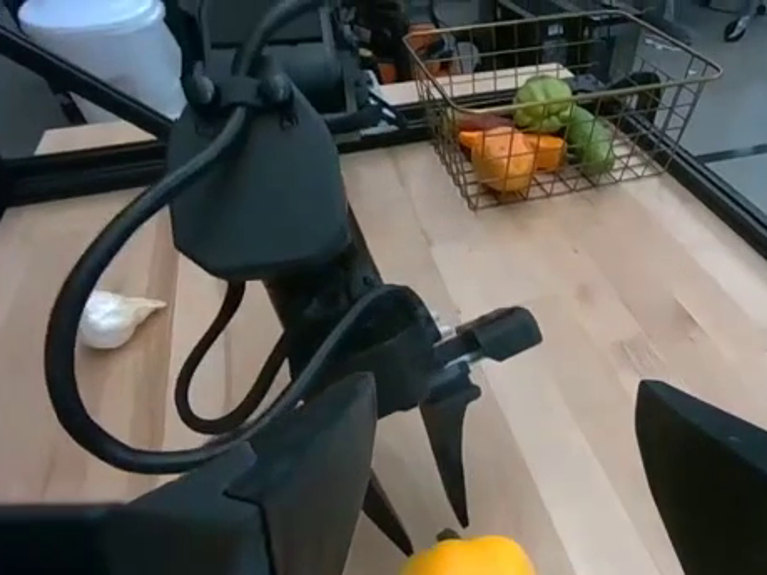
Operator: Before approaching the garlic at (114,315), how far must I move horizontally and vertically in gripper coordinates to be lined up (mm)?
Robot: The gripper should go 282 mm left and 100 mm down.
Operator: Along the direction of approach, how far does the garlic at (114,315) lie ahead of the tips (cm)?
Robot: Roughly 29.2 cm ahead of the tips.
